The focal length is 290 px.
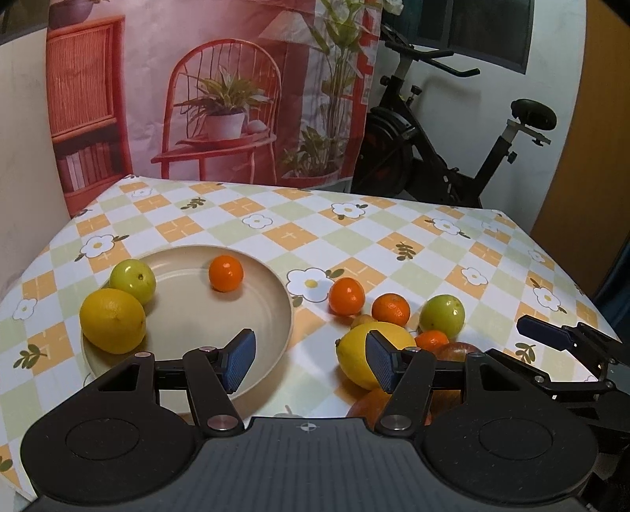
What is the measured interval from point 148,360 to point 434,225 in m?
0.492

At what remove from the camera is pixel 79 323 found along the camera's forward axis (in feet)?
0.763

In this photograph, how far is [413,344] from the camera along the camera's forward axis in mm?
212

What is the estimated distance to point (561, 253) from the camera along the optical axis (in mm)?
670

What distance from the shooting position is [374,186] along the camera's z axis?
1478mm

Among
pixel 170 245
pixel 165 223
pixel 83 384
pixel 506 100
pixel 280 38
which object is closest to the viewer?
pixel 83 384

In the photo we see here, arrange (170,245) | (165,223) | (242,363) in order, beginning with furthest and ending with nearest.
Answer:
(165,223) → (170,245) → (242,363)

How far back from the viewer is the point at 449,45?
1.174m

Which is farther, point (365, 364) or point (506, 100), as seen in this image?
point (506, 100)

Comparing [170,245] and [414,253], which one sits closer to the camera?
[170,245]

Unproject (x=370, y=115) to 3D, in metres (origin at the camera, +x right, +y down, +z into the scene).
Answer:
(0.306, -0.748, 1.312)

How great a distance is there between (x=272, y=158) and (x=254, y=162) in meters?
0.079

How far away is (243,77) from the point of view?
2.535ft

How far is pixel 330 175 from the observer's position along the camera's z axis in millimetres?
1305

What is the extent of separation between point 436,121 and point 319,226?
1.354 metres

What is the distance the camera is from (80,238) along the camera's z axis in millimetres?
343

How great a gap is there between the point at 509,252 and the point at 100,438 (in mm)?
573

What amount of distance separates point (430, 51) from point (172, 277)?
1.134 m

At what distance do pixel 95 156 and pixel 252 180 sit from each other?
56.8cm

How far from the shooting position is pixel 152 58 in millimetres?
549

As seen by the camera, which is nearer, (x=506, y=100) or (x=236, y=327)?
(x=236, y=327)

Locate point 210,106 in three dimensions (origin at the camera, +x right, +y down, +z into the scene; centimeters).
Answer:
(-29.5, -48.1, 76.0)

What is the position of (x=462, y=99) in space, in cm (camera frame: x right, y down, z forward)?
(78.9, -85.9, 118.6)
